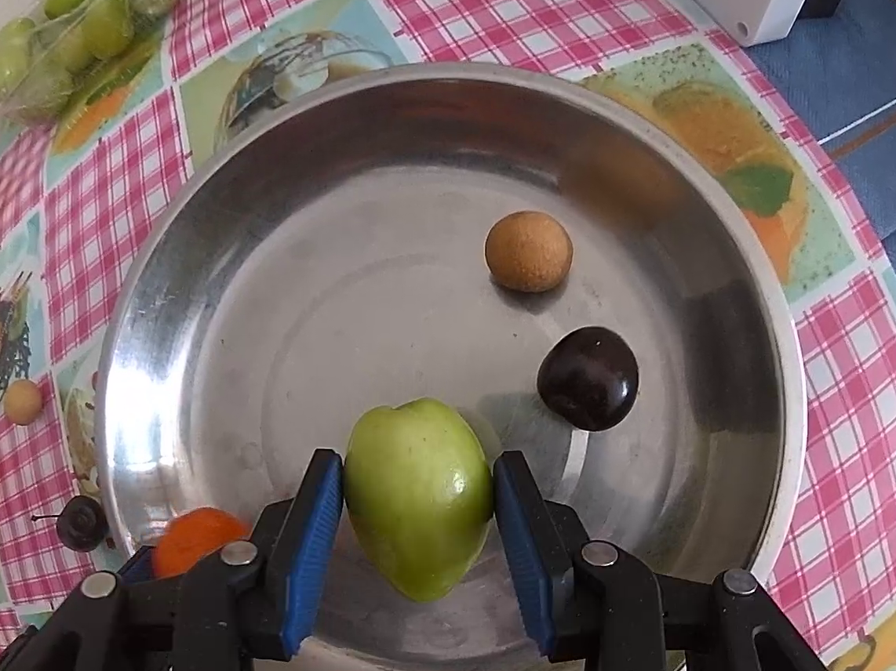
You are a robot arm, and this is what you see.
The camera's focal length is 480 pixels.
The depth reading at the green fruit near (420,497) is 10.9 cm.
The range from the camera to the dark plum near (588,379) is 12.6 cm.
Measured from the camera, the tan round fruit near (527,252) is 13.9 cm away.
